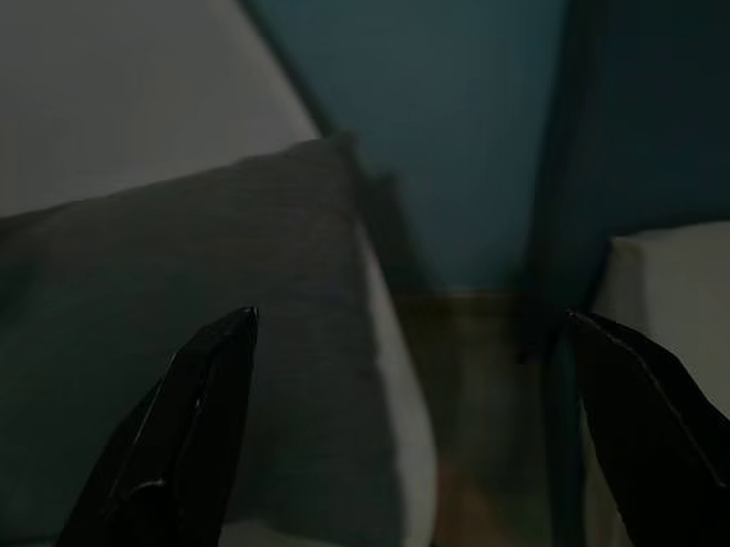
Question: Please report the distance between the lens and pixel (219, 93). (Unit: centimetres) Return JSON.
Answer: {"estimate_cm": 39.8}

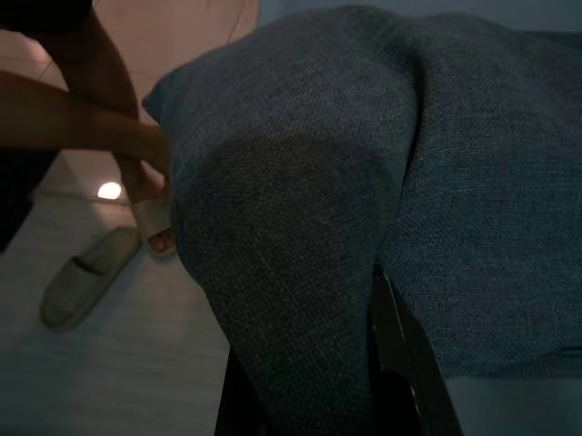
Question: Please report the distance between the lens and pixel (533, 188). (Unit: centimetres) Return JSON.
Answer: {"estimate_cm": 10.4}

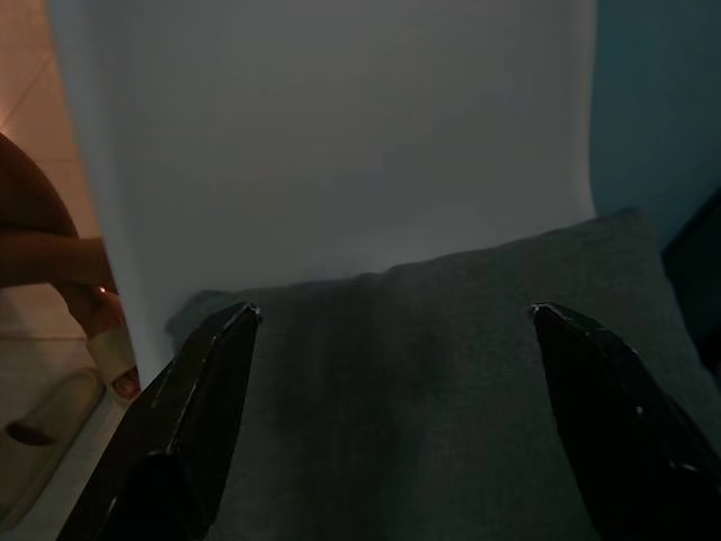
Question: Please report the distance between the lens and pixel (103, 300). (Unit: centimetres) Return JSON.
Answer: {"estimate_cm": 83.3}

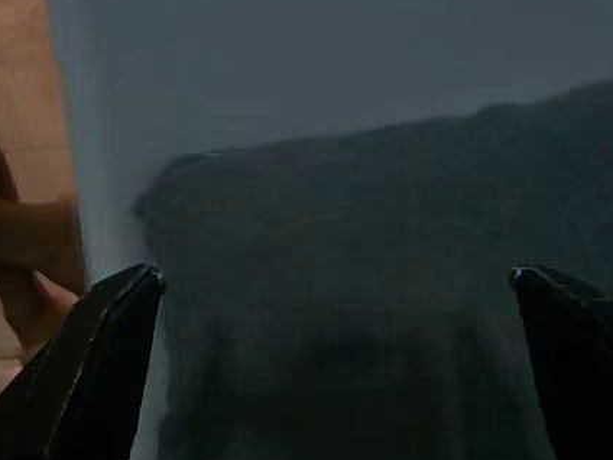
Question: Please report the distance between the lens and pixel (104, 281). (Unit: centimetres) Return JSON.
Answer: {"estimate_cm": 10.0}

